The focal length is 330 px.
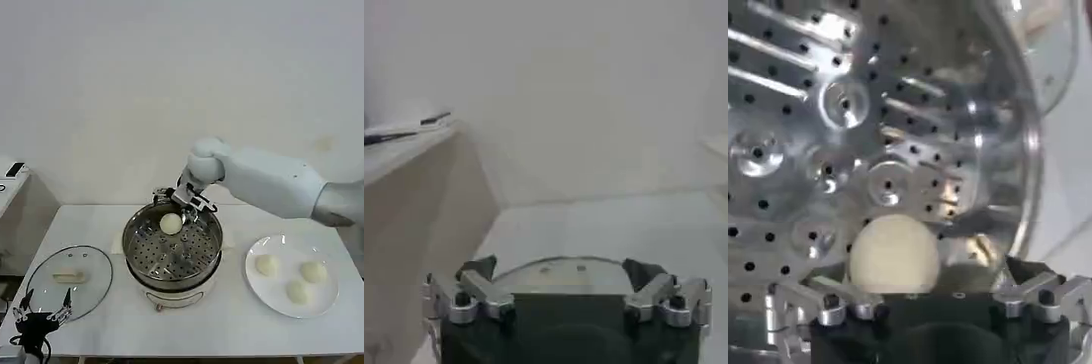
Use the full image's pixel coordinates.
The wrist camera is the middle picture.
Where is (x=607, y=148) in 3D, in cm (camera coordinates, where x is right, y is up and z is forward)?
(12.8, 7.1, 67.9)

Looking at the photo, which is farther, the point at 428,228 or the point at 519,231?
the point at 428,228

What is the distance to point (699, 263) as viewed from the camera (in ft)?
1.491

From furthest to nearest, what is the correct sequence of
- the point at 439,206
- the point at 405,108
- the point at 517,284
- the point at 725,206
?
the point at 439,206 > the point at 405,108 > the point at 517,284 > the point at 725,206

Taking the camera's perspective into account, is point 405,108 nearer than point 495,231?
No

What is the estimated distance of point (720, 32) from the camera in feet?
1.901

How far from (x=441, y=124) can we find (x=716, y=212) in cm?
53.2

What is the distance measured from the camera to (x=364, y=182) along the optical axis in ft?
1.311

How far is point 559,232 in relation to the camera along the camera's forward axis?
0.603m

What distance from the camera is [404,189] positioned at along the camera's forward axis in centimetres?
77.9

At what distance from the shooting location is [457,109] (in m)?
0.699

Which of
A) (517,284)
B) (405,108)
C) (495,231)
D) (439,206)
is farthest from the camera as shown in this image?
(439,206)

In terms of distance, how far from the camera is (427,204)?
2.577ft

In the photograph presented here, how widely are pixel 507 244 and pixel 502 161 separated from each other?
0.209 m

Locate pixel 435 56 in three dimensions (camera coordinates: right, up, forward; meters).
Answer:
(-0.227, 0.260, 0.669)

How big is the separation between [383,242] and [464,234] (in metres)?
0.226

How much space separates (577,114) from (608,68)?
0.347 feet

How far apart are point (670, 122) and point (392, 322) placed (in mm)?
907

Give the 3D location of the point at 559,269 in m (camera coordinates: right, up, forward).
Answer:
(0.019, -0.126, 0.469)

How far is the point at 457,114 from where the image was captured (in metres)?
0.702

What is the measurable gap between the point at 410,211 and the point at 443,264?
0.163 m

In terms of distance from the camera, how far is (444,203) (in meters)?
0.781

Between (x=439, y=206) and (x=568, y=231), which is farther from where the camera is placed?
(x=439, y=206)
